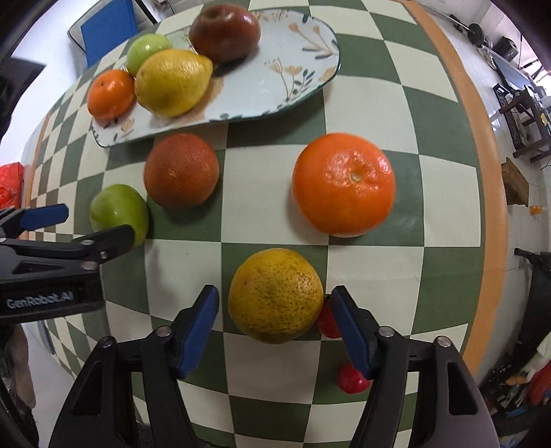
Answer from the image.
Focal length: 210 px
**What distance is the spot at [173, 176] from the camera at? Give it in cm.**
Around 11.1 cm.

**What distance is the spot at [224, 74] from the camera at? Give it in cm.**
Around 14.9 cm.

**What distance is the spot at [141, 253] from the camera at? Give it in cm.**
Around 16.7 cm.

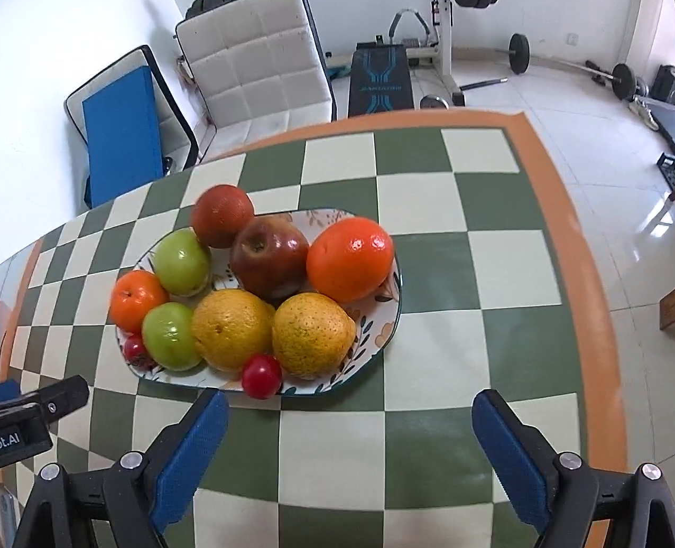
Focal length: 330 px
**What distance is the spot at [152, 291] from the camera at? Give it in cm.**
Around 25.0 cm.

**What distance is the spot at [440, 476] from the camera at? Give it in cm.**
Around 18.3 cm.

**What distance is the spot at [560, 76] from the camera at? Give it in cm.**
Around 149.8 cm.

